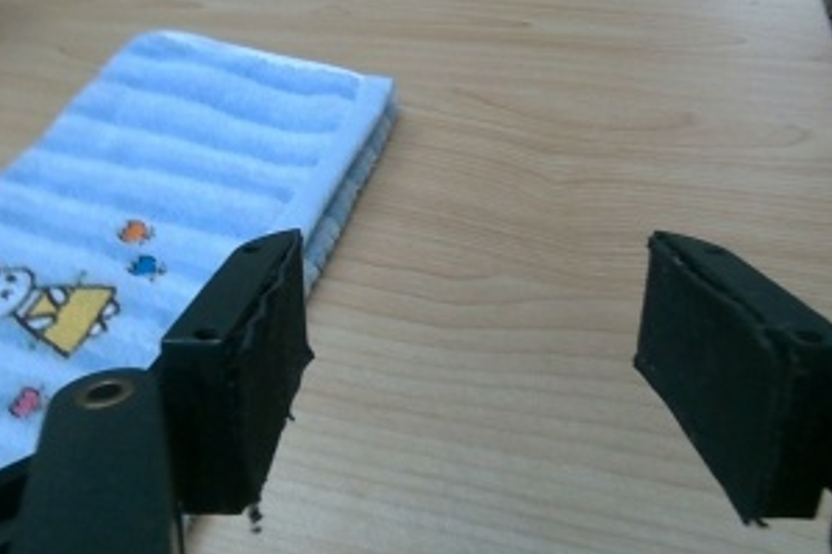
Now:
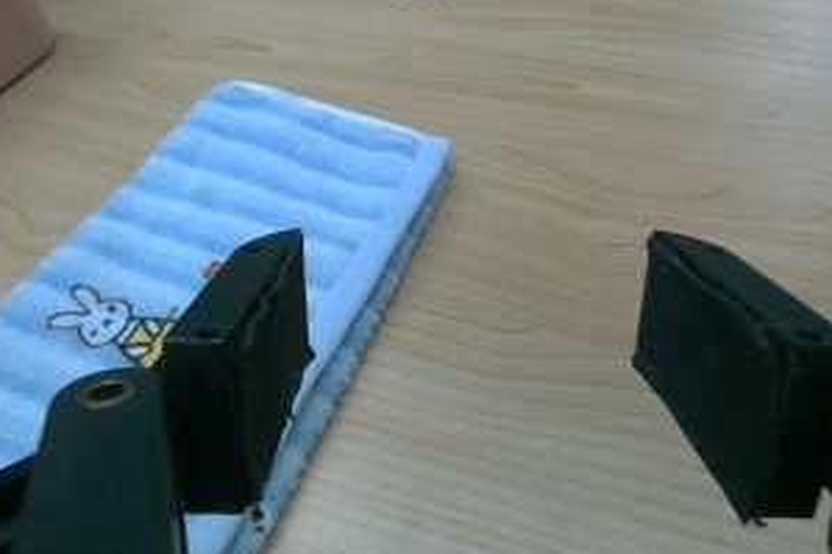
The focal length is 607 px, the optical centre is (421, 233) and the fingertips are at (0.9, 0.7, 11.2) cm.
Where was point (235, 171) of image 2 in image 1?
[155, 125]
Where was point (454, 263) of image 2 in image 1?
[401, 209]
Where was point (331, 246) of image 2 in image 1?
[261, 196]
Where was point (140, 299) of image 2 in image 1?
[44, 266]
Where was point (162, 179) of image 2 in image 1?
[74, 139]
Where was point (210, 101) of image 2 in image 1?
[128, 54]
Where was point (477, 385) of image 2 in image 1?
[430, 338]
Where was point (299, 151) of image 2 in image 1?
[226, 101]
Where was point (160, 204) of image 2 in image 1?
[70, 165]
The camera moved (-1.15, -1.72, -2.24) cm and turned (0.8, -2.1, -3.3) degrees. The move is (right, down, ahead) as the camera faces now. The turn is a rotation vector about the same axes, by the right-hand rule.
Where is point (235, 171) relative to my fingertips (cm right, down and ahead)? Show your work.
Same point in image 1: (155, 125)
Lens distortion: small
Without the rotation = (155, 125) rotated by (-0.8, 2.1, 3.3) degrees = (188, 121)
Disparity in y = 121 - 171 = -50 px
Pixels from centre = 121 - 233 = -112 px
Depth = (focal length × move down - pixels from centre × move ahead) / disparity = (607 × (-1.72) - (-112) × (-2.24)) / (-50) = (-1044.04 - 250.88) / (-50) = -1294.92 / (-50) = 25.9 cm
Right of the camera = (x - centre x) × depth / focal length = (235 - 421) × 25.9 / 607 = -7.9 cm
Down from the camera = (y - centre y) × depth / focal length = (171 - 233) × 25.9 / 607 = -2.6 cm
From the fingertips = (right, down, depth) - fingertips = (-7.9, -2.6, 25.9) - (0.9, 0.7, 11.2) = (-8.8, -3.3, 14.7) cm
Between the fingers? no
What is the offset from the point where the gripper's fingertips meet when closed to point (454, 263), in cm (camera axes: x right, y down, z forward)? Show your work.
Same point in image 1: (401, 209)
Lens distortion: small
Without the rotation = (401, 209) rotated by (-0.8, 2.1, 3.3) degrees = (424, 217)
Disparity in y = 217 - 263 = -46 px
Pixels from centre = 217 - 233 = -16 px
Depth = (focal length × move down - pixels from centre × move ahead) / disparity = (607 × (-1.72) - (-16) × (-2.24)) / (-46) = (-1044.04 - 35.84) / (-46) = -1079.88 / (-46) = 23.5 cm
Right of the camera = (x - centre x) × depth / focal length = (454 - 421) × 23.5 / 607 = 1.3 cm
Down from the camera = (y - centre y) × depth / focal length = (263 - 233) × 23.5 / 607 = 1.2 cm
From the fingertips = (right, down, depth) - fingertips = (1.3, 1.2, 23.5) - (0.9, 0.7, 11.2) = (0.4, 0.5, 12.3) cm
Between the fingers? no
